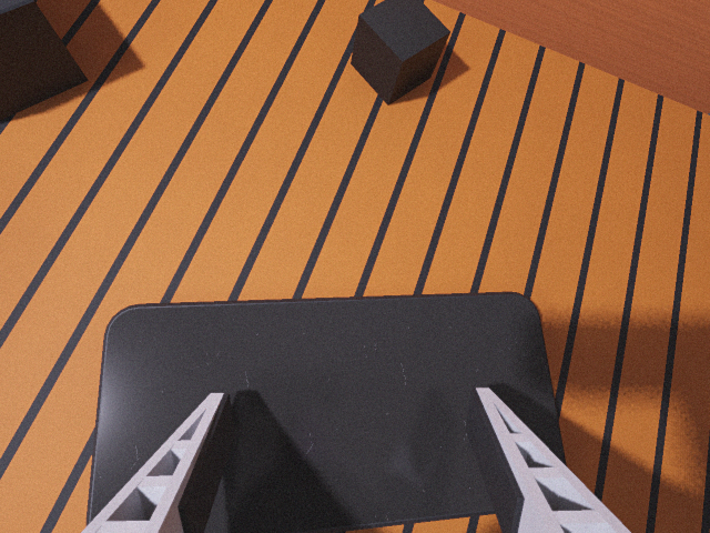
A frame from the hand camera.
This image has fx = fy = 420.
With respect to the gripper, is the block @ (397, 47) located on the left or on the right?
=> right
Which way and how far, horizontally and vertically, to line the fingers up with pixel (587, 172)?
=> right 11.1 cm, up 6.0 cm
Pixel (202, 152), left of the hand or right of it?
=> left
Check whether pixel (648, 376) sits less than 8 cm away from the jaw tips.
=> no
